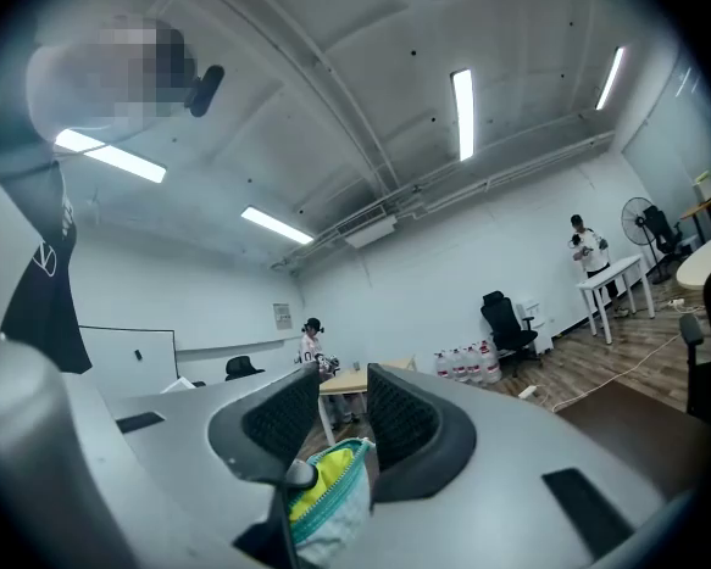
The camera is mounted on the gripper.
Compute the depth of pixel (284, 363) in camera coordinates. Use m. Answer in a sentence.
The image puts pixel (284, 363) at a depth of 3.44 m.
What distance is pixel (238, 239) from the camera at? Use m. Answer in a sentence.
The distance between the lens and pixel (238, 239) is 3.01 m.
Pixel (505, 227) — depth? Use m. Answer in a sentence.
Measured from the camera, pixel (505, 227) is 2.66 m away.
